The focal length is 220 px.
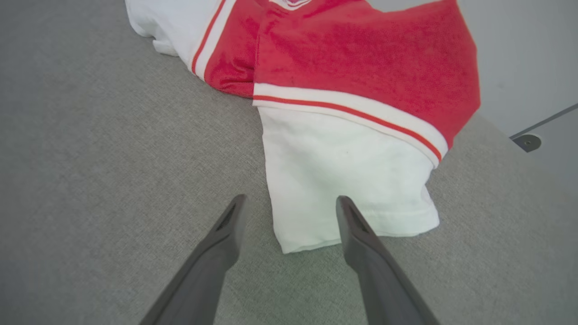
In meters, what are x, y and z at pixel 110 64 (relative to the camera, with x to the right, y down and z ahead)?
(-0.159, -0.087, 0.195)

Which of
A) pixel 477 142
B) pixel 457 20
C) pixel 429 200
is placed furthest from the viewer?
pixel 477 142

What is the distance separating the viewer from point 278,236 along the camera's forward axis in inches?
6.42

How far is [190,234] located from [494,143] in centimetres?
34.7

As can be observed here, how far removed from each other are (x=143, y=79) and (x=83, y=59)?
0.06 m

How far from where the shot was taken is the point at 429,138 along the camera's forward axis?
15.3cm

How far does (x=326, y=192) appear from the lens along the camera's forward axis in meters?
0.17

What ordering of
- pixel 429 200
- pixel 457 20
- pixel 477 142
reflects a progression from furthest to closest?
pixel 477 142
pixel 429 200
pixel 457 20

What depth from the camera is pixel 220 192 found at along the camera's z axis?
17.2cm

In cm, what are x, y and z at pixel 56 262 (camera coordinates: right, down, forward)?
(-15.9, 6.9, 14.5)

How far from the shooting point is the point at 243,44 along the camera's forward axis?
184mm

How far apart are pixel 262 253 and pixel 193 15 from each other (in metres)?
0.21

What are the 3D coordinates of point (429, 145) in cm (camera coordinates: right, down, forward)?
(9.7, -1.1, 15.3)

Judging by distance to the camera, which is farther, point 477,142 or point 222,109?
point 477,142

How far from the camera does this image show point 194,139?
0.599 ft

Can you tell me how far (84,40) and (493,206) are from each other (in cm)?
42.9

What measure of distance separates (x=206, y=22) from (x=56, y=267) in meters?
0.22

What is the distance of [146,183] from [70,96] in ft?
0.34

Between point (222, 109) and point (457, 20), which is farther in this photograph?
point (222, 109)

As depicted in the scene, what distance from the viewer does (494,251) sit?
0.659 ft

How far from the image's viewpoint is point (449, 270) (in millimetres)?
184

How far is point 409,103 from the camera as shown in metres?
0.15
